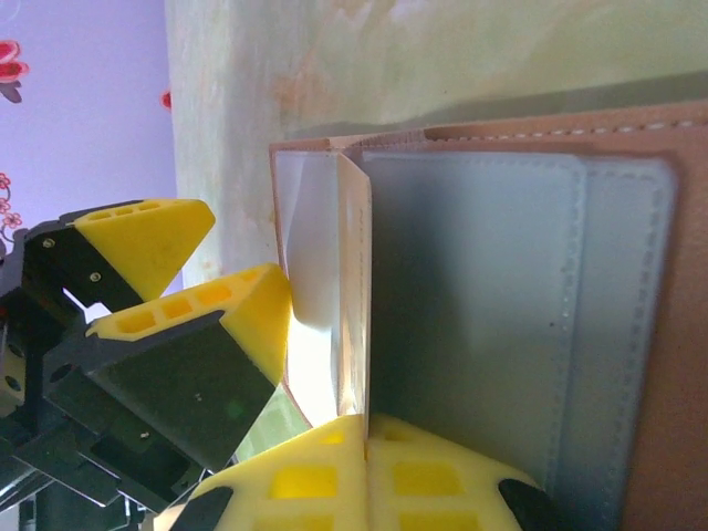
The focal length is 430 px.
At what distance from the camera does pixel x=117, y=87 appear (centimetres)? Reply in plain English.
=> About 58.2 centimeters.
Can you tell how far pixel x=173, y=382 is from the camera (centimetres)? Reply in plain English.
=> About 12.1 centimeters from the camera.
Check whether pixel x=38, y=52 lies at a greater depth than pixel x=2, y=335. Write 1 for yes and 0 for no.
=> 1
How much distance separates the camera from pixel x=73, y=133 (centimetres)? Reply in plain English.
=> Estimated at 57.1 centimeters.
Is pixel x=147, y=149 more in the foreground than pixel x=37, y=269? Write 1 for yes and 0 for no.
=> 0
